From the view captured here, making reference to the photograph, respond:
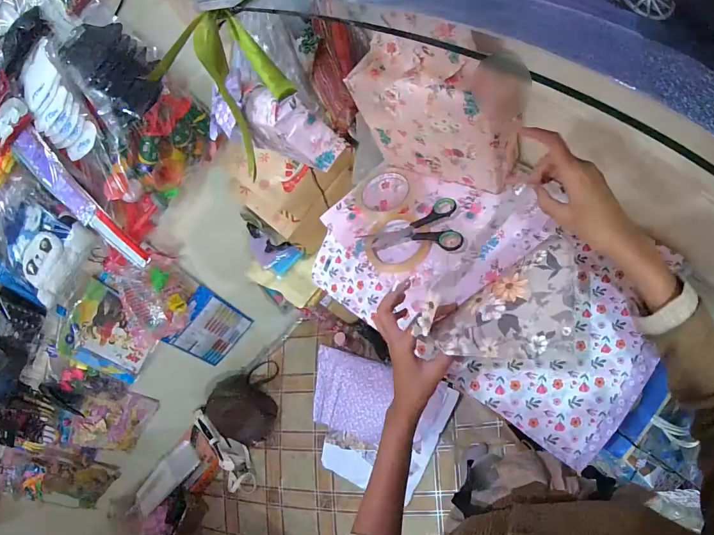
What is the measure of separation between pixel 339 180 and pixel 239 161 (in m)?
0.296

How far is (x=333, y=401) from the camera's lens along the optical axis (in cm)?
142.2

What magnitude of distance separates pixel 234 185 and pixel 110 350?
2.098ft

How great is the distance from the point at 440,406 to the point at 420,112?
1117 mm

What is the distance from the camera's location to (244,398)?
5.440 feet

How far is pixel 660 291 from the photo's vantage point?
27.7 cm

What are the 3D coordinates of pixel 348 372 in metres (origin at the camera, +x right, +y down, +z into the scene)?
(-0.040, 0.384, 1.420)

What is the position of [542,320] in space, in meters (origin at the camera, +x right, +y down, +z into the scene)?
(0.188, 0.054, 0.368)

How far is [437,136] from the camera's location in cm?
50.9

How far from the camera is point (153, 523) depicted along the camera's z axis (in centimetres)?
135.3

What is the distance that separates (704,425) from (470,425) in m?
1.169

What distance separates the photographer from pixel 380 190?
25.86 inches

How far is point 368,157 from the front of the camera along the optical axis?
2.332 feet

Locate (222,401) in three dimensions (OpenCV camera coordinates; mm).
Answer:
(-619, 560, 1597)

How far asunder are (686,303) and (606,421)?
204mm

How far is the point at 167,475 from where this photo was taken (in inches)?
58.33

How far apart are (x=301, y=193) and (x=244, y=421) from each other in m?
1.069

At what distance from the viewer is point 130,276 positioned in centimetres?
100.8
